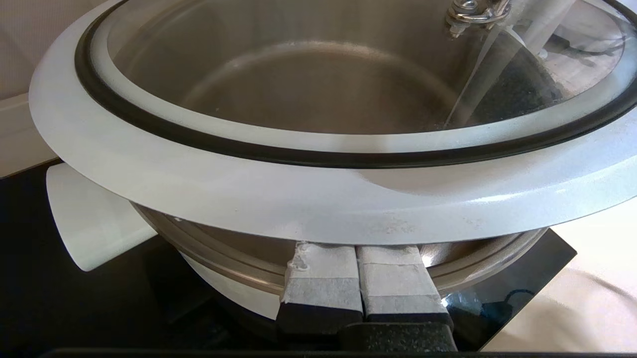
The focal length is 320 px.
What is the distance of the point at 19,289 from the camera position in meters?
0.252

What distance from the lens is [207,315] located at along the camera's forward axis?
0.246 meters

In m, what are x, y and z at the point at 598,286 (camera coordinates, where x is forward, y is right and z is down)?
(0.297, 0.259, 0.095)

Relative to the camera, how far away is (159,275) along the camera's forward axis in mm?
262

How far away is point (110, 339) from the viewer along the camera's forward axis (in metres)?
0.234

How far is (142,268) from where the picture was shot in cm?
26.5

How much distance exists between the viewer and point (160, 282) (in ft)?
0.850

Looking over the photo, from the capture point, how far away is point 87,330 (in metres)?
0.237

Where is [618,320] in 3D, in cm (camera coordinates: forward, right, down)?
(28.2, 26.3, 12.0)

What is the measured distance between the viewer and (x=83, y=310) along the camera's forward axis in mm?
245

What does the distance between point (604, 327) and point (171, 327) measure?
358 mm

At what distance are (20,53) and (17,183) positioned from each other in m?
0.125

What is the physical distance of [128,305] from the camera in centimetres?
24.8

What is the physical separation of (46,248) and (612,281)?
1.674 ft

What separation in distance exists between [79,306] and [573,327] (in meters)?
0.402

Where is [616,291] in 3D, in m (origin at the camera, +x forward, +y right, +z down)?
(0.297, 0.275, 0.100)

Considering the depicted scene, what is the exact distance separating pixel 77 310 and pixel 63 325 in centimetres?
1.2

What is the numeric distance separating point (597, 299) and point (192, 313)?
1.153 ft
